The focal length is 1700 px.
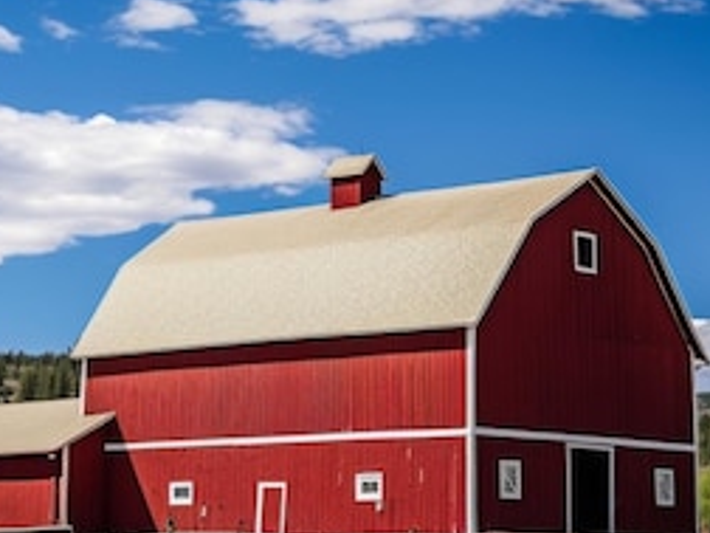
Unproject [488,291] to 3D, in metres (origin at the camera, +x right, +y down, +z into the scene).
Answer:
(3.13, 0.61, 40.41)

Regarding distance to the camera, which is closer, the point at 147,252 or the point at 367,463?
the point at 367,463

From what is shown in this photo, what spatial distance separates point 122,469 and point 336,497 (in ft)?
26.2

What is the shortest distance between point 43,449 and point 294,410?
8035 millimetres

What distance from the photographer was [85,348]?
48168mm

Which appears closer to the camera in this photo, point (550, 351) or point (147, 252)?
point (550, 351)

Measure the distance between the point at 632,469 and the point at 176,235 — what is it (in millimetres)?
16366

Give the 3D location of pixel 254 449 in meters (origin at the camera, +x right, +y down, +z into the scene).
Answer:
(-2.56, 4.71, 43.43)

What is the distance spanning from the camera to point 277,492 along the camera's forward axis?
140 feet

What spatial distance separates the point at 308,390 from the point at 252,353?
217 cm

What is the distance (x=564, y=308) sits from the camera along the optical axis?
1686 inches

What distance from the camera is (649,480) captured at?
44.3 m

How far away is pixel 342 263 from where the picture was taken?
147ft

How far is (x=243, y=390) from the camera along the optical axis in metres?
44.1

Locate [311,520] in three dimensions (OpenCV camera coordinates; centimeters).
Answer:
(-107, 627, 4180)

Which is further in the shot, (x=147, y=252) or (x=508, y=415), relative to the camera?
(x=147, y=252)

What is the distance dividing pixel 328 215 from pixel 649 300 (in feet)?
30.8

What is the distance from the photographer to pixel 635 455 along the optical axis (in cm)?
4392

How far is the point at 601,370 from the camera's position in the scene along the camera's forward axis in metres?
43.5

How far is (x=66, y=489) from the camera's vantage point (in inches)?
1819

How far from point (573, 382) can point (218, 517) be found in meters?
9.75
